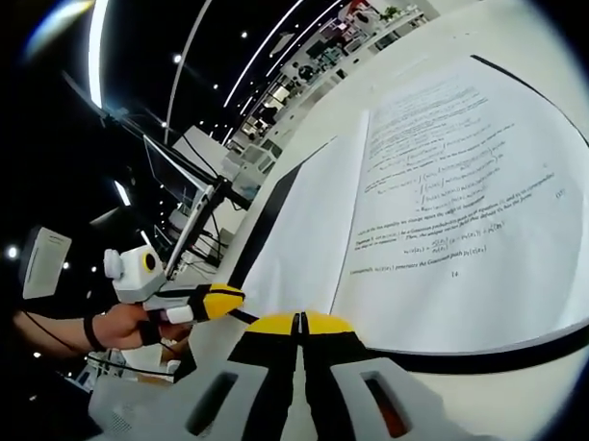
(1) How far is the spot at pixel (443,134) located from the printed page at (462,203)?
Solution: roughly 2.8 in
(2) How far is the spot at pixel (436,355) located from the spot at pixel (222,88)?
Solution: roughly 224.2 in
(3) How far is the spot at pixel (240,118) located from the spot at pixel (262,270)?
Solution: roughly 222.8 in
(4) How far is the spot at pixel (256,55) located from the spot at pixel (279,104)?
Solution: roughly 63.3 in
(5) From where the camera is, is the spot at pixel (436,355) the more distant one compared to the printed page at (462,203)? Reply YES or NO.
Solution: NO
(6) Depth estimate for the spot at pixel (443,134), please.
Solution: roughly 4.5 in
